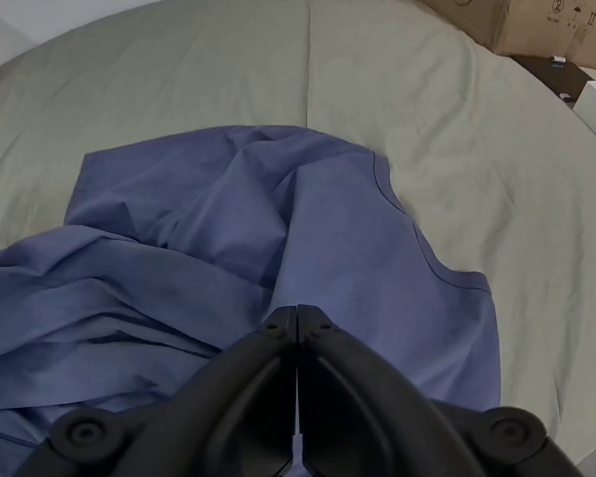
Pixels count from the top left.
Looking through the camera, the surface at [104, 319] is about 0.207 m away.
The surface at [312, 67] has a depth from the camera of 0.387 m.
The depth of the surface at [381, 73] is 0.376 m.
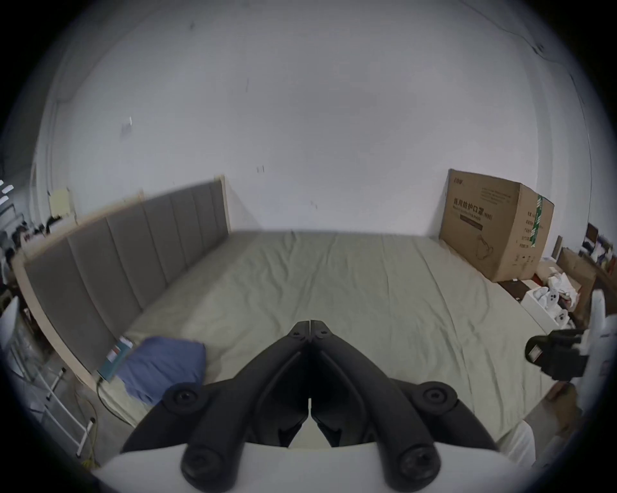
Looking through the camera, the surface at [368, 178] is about 1.026 m away.
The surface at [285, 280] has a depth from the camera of 0.668 m.
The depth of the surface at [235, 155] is 1.003 m.
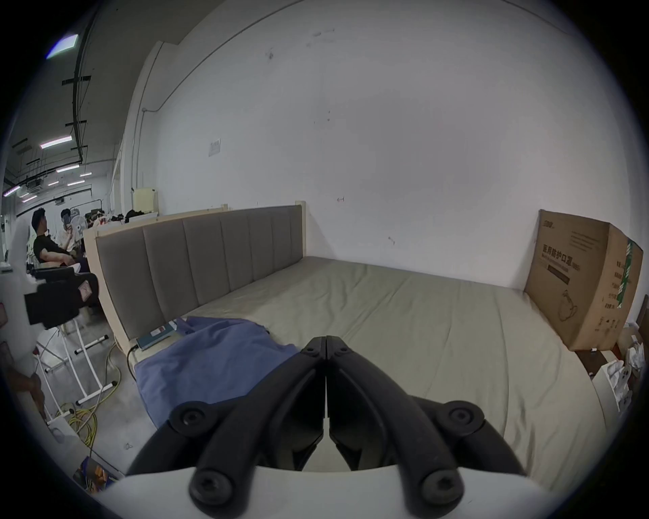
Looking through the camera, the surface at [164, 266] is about 0.504 m away.
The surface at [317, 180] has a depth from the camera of 1.182 m.
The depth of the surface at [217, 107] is 1.375 m.
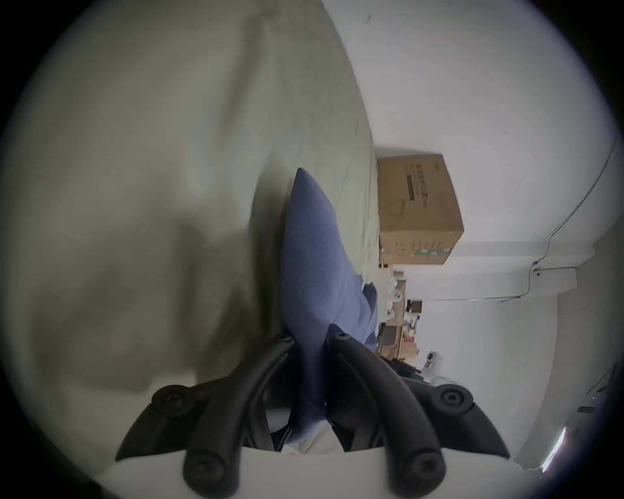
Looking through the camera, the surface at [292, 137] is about 0.155 m away.
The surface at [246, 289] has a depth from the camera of 0.110 m.
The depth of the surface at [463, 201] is 1.292 m.
